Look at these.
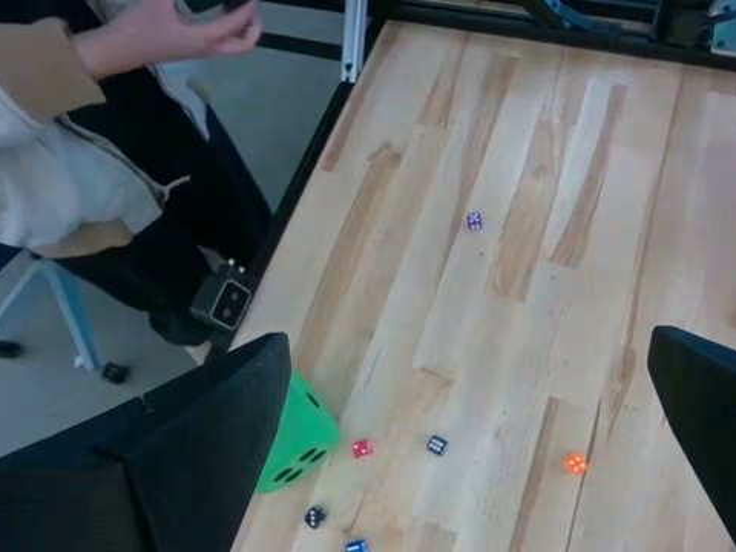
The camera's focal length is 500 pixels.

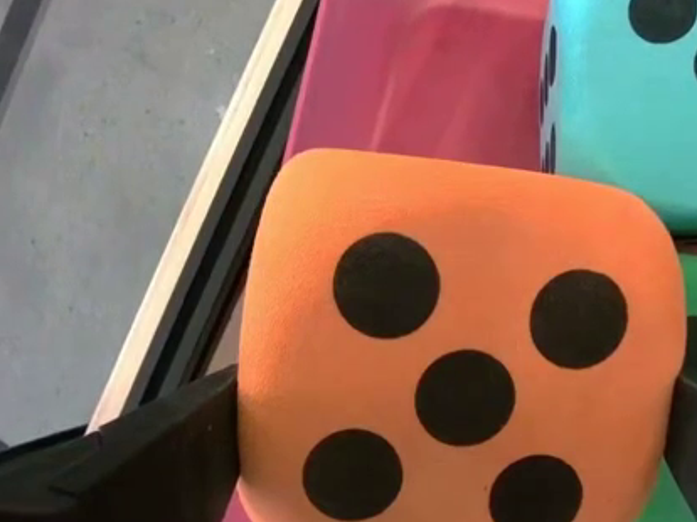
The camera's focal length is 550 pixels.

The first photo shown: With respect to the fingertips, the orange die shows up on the right side of the frame.
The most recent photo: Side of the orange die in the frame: right.
